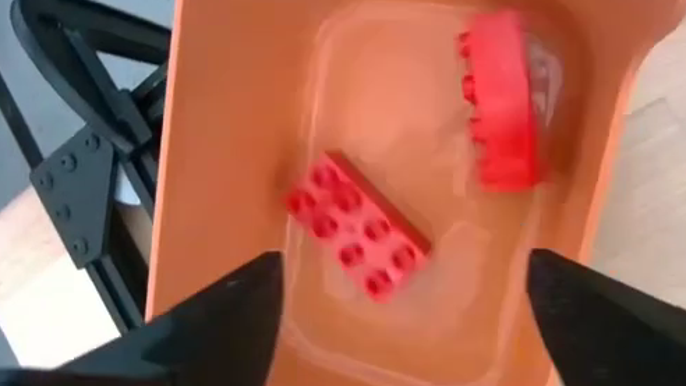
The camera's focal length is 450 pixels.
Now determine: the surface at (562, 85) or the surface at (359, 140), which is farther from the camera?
surface at (359, 140)
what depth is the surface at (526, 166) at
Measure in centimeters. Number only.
15.7
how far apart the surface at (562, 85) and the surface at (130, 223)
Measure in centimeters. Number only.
22.3
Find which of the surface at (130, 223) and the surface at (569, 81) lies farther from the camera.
surface at (130, 223)
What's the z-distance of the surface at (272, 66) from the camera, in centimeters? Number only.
18.6
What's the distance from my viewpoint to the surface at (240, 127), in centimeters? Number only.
17.5
